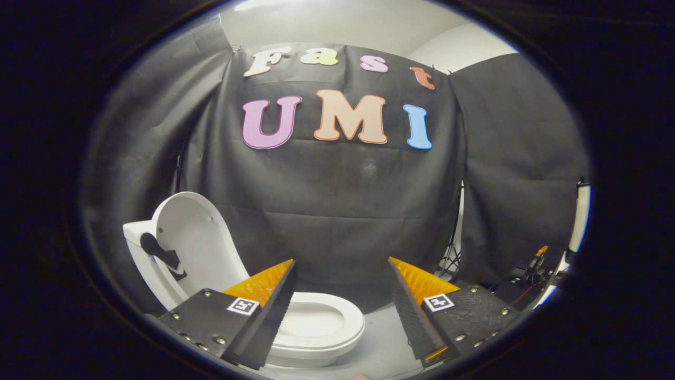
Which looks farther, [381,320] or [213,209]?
[381,320]

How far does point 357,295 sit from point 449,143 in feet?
3.67

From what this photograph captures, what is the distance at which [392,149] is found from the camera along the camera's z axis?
81.2 centimetres

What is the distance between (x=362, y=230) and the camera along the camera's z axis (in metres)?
0.80

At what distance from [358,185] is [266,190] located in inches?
16.80

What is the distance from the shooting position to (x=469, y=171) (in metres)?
0.89

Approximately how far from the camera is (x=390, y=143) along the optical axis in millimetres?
809

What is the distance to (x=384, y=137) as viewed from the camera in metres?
0.80

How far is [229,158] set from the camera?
2.348ft

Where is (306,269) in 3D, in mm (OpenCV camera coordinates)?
(-174, 410, 774)

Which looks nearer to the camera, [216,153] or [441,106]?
[216,153]

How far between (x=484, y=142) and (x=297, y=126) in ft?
3.71

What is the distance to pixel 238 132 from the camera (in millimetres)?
723

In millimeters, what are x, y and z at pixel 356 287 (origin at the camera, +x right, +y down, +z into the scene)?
(79, 556, 804)

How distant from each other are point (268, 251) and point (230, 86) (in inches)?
44.68

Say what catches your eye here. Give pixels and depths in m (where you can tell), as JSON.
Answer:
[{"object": "seat ring", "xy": [337, 322]}, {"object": "white toilet", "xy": [316, 330]}, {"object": "tripod stand", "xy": [453, 258], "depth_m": 1.078}]

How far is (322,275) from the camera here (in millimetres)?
783
